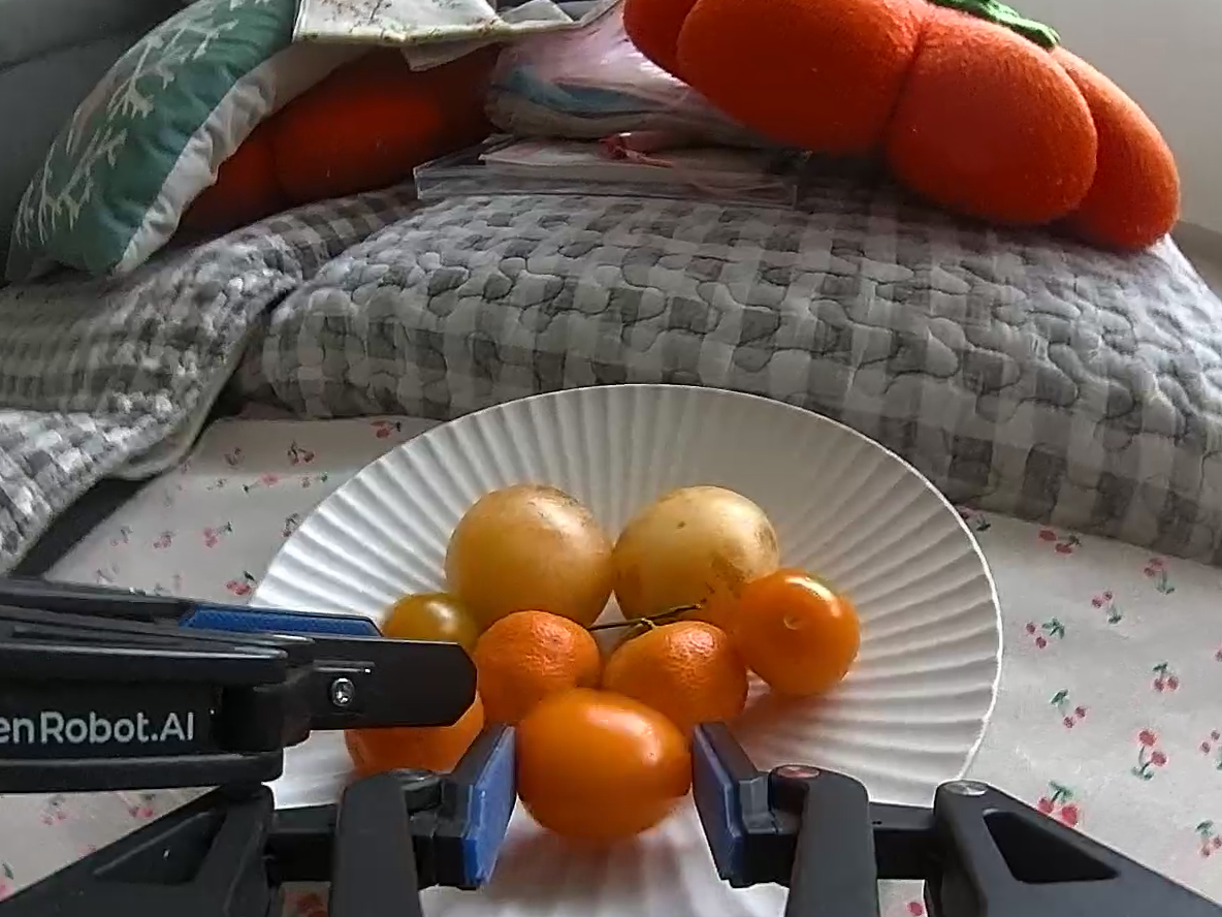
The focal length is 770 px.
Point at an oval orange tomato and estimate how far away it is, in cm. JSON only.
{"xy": [604, 765], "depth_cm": 13.3}
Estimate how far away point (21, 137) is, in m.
0.56
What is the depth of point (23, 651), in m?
0.07
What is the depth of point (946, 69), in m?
0.28
